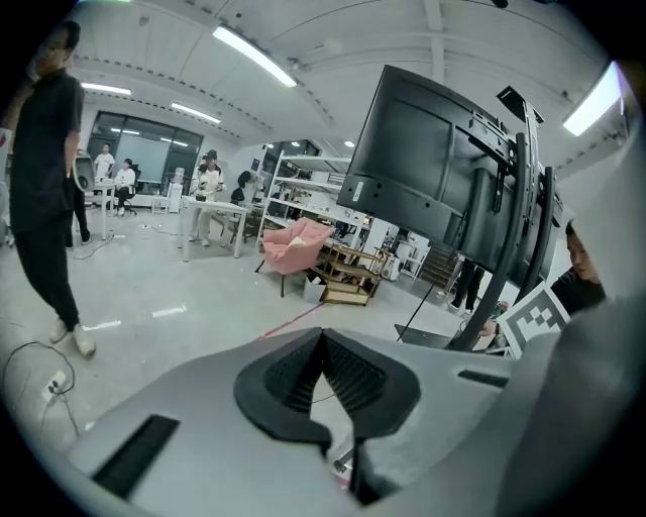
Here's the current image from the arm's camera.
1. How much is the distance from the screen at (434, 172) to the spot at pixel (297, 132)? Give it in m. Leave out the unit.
4.02
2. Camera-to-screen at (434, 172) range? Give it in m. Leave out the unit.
0.38
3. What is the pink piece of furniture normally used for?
It is an armchair, which is normally used for sitting.
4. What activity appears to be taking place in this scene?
People working in a lab or workshop
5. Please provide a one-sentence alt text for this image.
A fisheye view past a black gripper shows a bright indoor workspace with several people, white tables, a pink armchair and a large display on a stand.
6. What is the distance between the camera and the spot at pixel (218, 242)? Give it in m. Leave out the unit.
2.51
